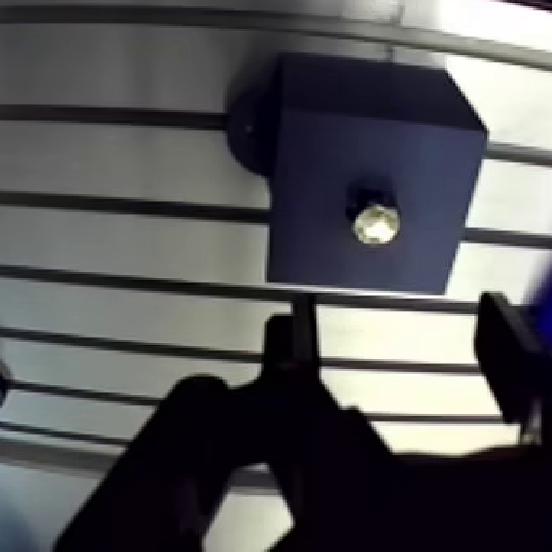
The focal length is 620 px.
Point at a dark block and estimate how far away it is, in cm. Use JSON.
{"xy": [382, 131], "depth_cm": 21.0}
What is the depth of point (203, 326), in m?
0.356
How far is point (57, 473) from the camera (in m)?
0.430
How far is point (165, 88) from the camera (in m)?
0.272
